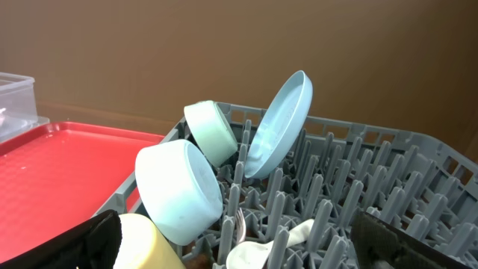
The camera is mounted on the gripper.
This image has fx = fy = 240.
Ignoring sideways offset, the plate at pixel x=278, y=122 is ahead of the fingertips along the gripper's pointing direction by 32.0cm.
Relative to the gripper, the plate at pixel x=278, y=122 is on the right.
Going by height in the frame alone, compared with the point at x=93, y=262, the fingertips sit higher.
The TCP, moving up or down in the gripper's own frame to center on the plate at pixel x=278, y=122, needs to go 8.7cm down.
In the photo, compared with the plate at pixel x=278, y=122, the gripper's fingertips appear lower.
